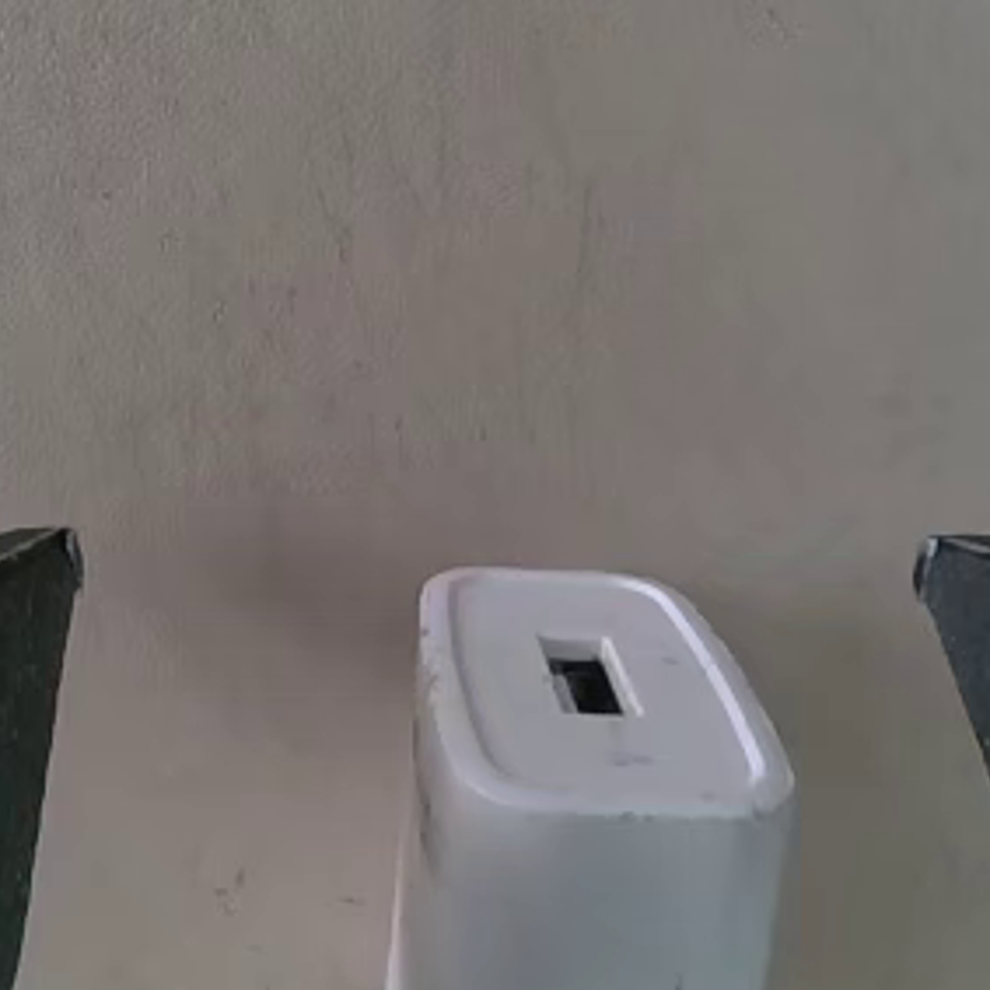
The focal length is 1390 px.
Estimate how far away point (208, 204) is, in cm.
11.2
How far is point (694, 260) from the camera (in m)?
0.116
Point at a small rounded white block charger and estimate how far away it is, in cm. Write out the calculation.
Location: (606, 792)
Endpoints: (397, 895), (773, 930)
Apparent span = √((773 − 397)² + (930 − 895)²) = 378 px
Actual span ≈ 2.6 cm
Depth = focal length × actual span ÷ apparent span = 1390 × 2.6 ÷ 378 = 9.6 cm
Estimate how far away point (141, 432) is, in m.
0.118
